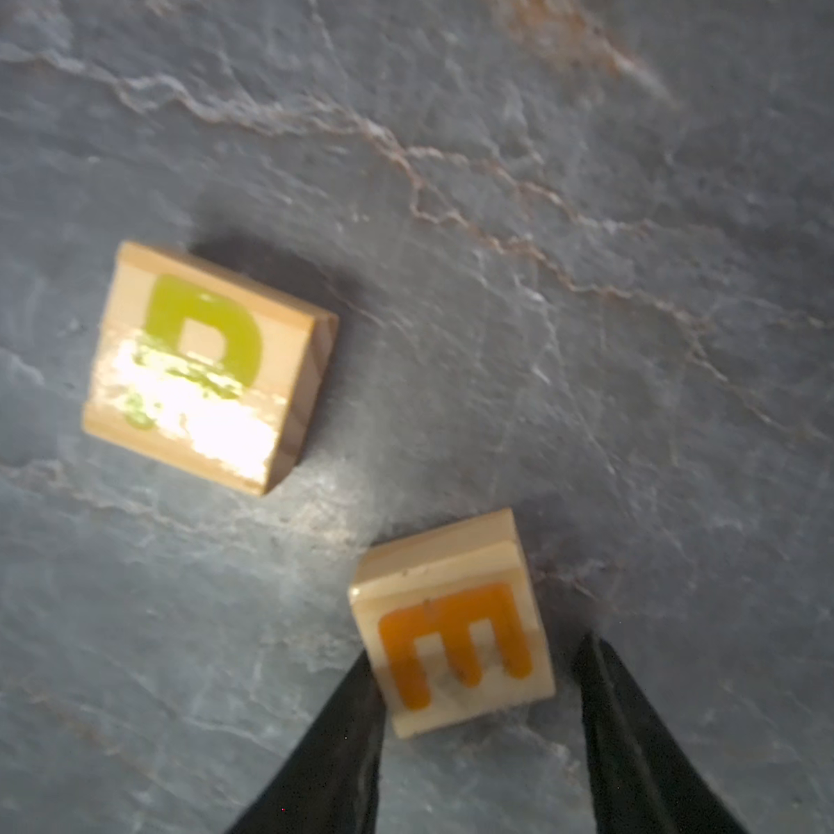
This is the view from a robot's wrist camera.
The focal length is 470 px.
Quick check: the block at (445, 609) wider than 70 mm? Answer yes or no.

No.

Could you estimate how far the block at (445, 609) is from the camera? [millimetres] Tell me briefly.

Roughly 81 mm from the viewpoint.

